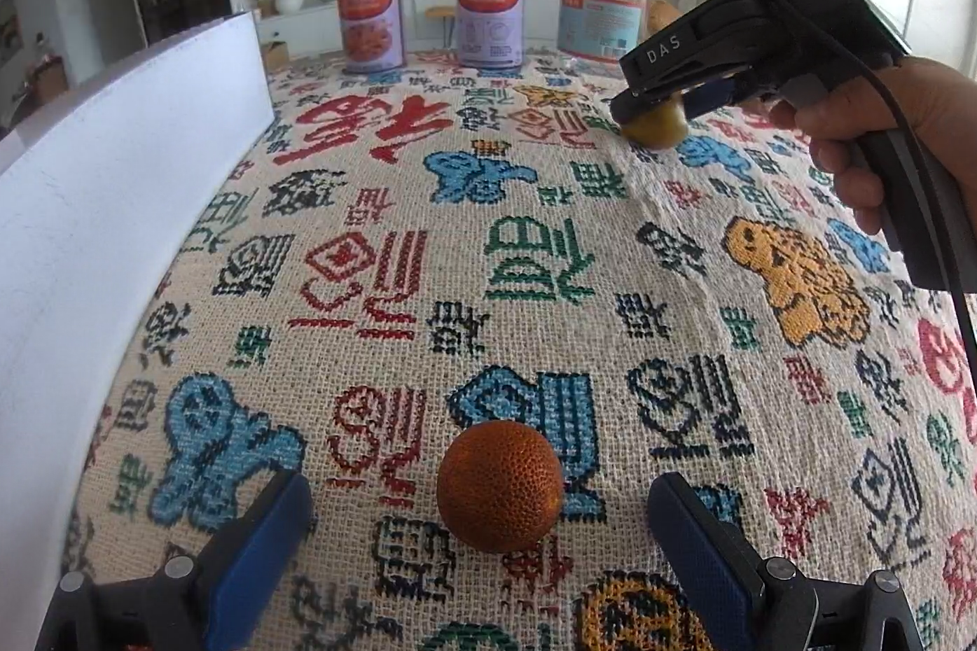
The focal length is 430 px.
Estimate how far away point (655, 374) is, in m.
0.14
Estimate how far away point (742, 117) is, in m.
0.31
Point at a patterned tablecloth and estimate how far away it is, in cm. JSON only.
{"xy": [552, 258], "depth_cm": 16.8}
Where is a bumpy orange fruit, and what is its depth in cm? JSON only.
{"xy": [499, 486], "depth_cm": 8.5}
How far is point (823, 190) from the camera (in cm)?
23.1
